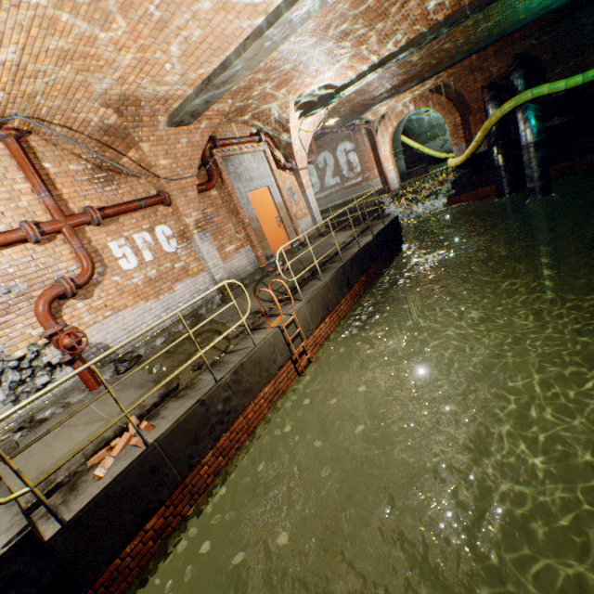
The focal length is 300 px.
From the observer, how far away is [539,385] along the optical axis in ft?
28.4

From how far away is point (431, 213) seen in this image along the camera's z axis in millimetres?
15711

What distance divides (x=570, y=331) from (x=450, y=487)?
7.40 meters

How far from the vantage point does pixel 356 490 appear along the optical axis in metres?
7.00

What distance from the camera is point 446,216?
608 inches

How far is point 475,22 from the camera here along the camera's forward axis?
8.87m

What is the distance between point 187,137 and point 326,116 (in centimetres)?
825

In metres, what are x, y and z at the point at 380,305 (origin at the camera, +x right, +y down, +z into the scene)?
(2.76, 0.29, 9.88)

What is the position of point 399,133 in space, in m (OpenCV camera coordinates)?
(7.26, -11.59, 21.02)

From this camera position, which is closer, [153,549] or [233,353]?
[153,549]

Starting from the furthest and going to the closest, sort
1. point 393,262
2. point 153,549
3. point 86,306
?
point 393,262, point 86,306, point 153,549

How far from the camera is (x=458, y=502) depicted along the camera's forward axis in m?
6.50

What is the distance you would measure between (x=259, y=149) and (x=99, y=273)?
610 cm

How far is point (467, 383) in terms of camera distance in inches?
370

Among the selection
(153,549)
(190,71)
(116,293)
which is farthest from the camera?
(116,293)

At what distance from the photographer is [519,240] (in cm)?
1354

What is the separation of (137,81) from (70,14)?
144cm

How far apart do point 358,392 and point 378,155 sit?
14873 mm

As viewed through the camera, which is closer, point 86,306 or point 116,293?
point 86,306

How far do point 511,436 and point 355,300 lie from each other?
17.2 feet

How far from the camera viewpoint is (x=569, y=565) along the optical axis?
16.9 ft

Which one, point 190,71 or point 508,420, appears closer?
point 190,71

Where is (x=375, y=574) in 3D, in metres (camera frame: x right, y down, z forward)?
(1.50, 5.31, 5.69)
